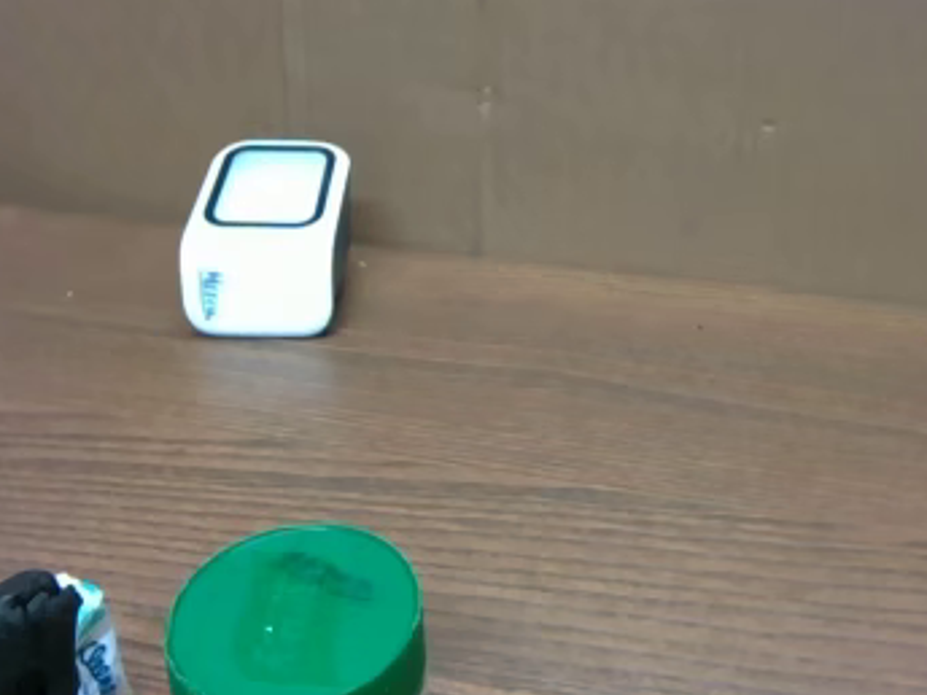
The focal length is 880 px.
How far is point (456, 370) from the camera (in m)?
0.504
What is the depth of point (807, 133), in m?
0.575
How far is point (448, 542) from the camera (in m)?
0.374
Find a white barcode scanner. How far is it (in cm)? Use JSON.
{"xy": [268, 222], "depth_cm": 52.6}
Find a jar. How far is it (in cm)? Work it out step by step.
Pixel: (292, 639)
Edge pixels: (168, 657), (424, 657)
Size in the image = 424 - 168 = 256 px
Real size ~ 6.1 cm
Depth = focal length * real size / size in the image = 880 * 6.1 / 256 = 21.0 cm
